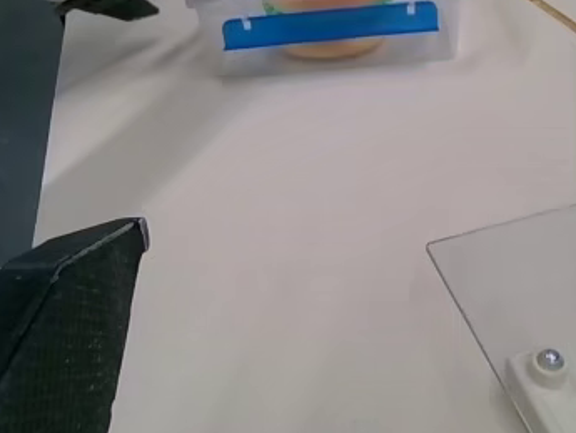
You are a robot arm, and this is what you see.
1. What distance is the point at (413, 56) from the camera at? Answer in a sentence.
The point at (413, 56) has a depth from the camera of 46.3 centimeters.
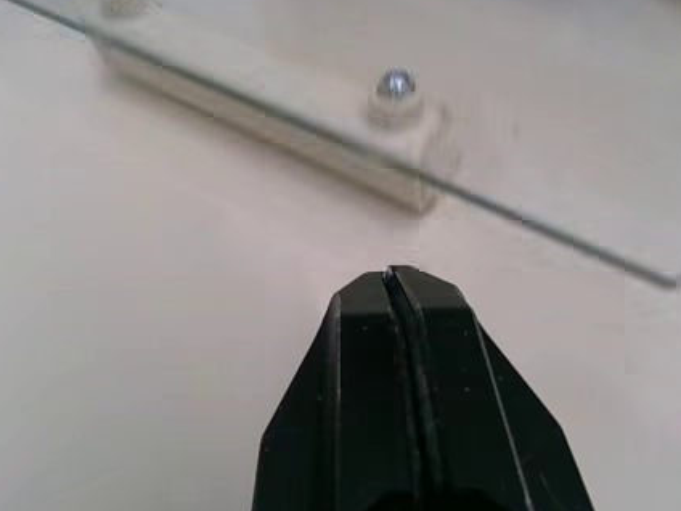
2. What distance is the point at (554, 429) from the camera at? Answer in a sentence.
The point at (554, 429) has a depth from the camera of 6.5 centimeters.
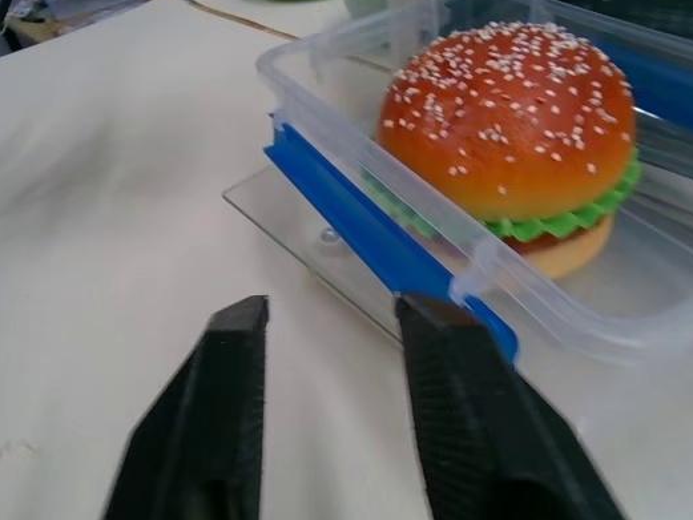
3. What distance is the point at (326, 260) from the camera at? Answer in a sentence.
The point at (326, 260) has a depth from the camera of 26.3 centimeters.
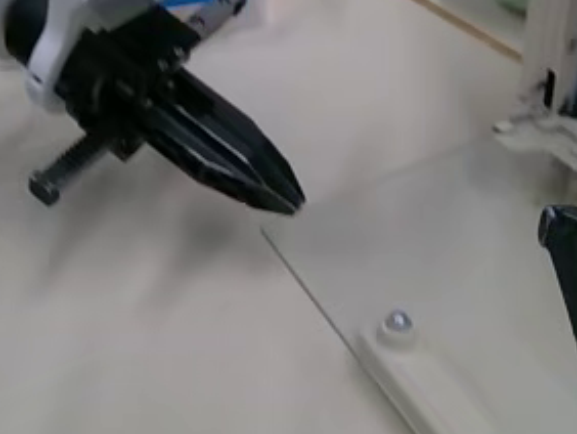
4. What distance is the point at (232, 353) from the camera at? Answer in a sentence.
The point at (232, 353) has a depth from the camera of 30.8 centimeters.
